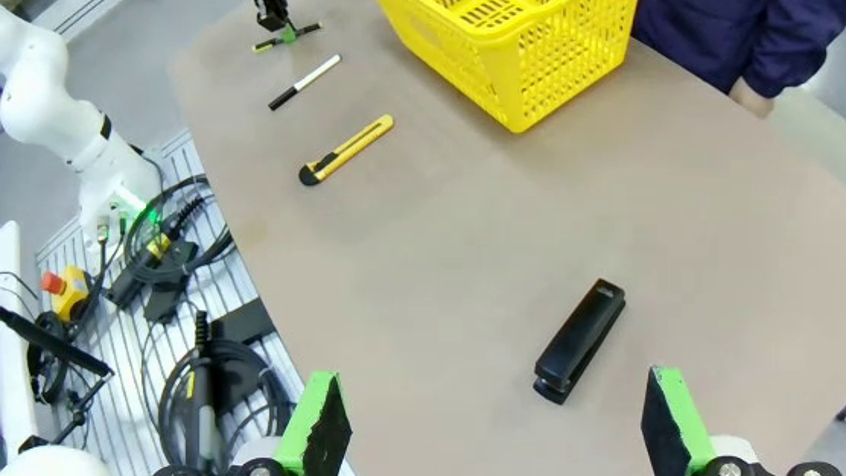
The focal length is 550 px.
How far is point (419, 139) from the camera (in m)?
0.69
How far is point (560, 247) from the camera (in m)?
0.57
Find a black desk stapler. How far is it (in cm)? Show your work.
Location: (572, 347)
Opposite edges: (541, 395), (614, 285)
Apparent size = sqrt((614 - 541)**2 + (395 - 285)**2) = 132 px
True size ~ 12.1 cm
Distance = focal length * true size / apparent size = 550 * 12.1 / 132 = 50.4 cm
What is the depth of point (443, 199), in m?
0.63
